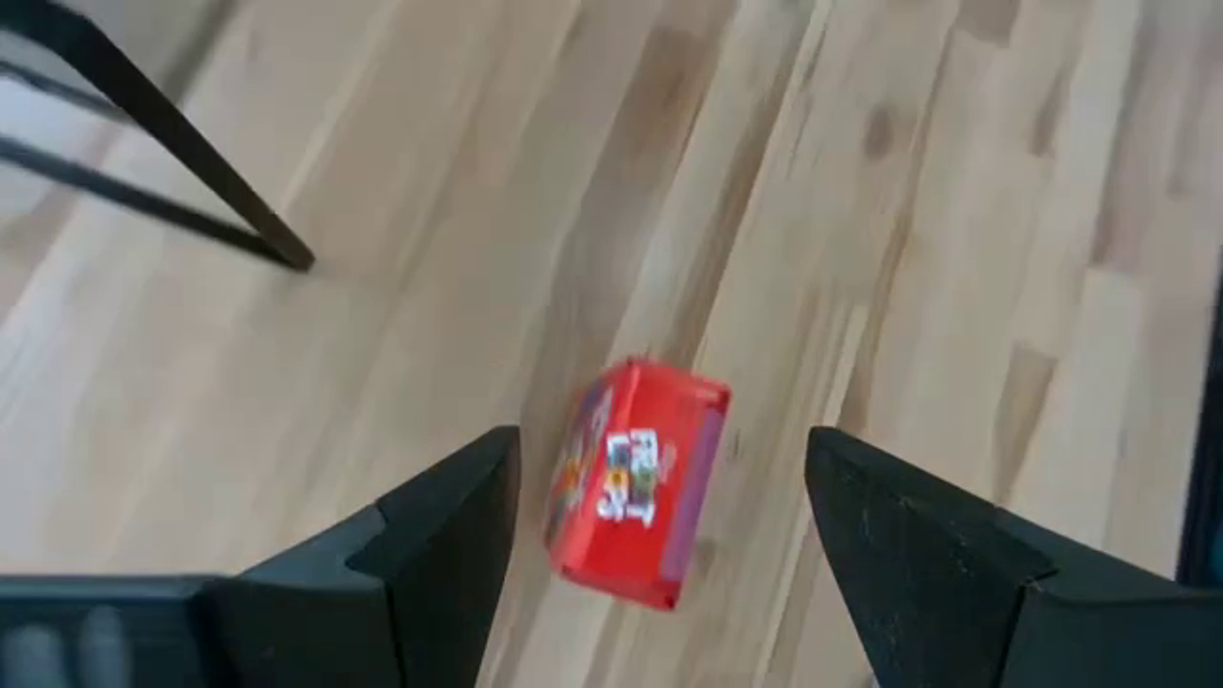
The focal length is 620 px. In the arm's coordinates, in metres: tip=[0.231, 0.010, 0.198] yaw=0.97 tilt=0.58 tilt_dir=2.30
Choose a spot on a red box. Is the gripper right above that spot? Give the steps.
Red box: at (637, 480)
Spot straight below the gripper: (607, 468)
Offset right in the image ≈ 0.009 m
Offset up in the image ≈ -0.004 m
Image right, in the arm's axes = (cos(yaw), sin(yaw)) = (cos(0.97), sin(0.97)) = (0.565, 0.825)
Image up, in the arm's axes = (-sin(yaw), cos(yaw)) = (-0.825, 0.565)
Move = offset right * image right + offset up * image up = 0.009 * (0.565, 0.825) + (-0.004) * (-0.825, 0.565) = (0.008, 0.005) m
Goal = tip + move = (0.231, 0.010) + (0.008, 0.005) = (0.239, 0.015) m
Length of the move = sqrt(0.008^2 + 0.005^2) = 0.009 m
Lined up (within 0.02 m)? 0.009 < 0.02, so yes
